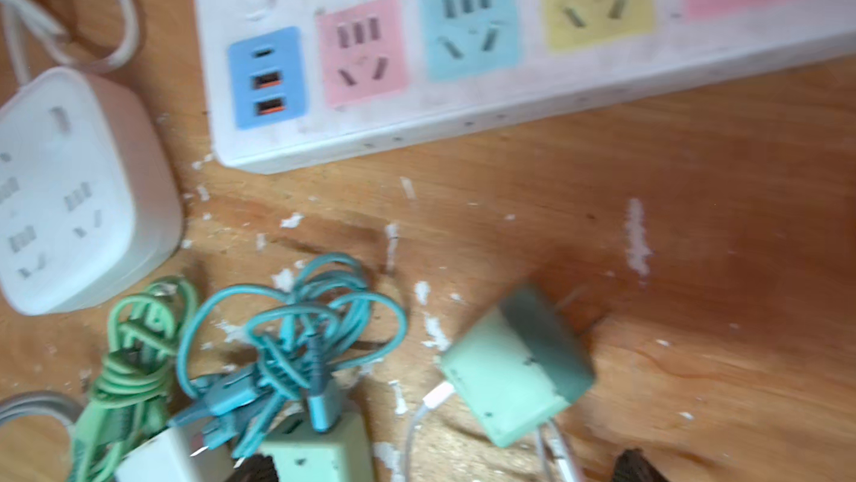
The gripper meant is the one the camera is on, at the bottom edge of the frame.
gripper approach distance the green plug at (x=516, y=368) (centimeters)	5
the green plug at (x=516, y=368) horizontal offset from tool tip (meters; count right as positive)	0.03
